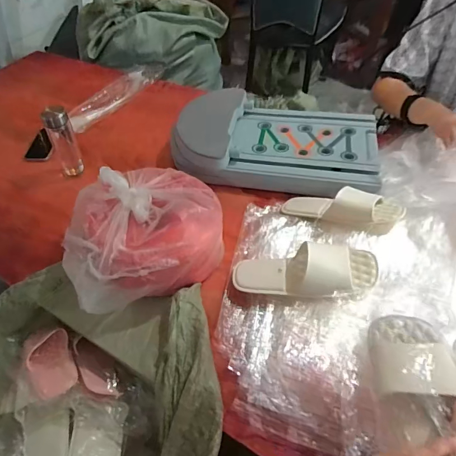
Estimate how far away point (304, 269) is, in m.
0.654
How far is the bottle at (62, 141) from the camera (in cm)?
98.5
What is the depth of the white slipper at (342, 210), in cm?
78.9
